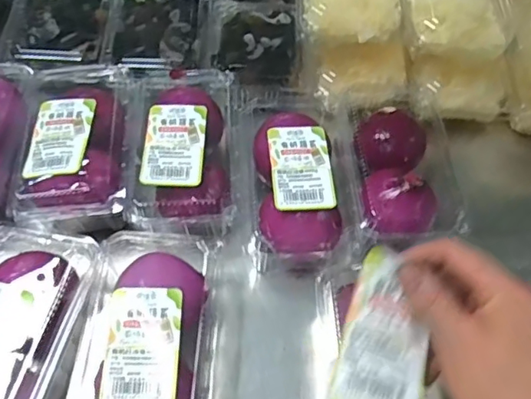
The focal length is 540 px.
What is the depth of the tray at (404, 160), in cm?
54.8
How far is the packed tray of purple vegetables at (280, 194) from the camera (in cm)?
53.9
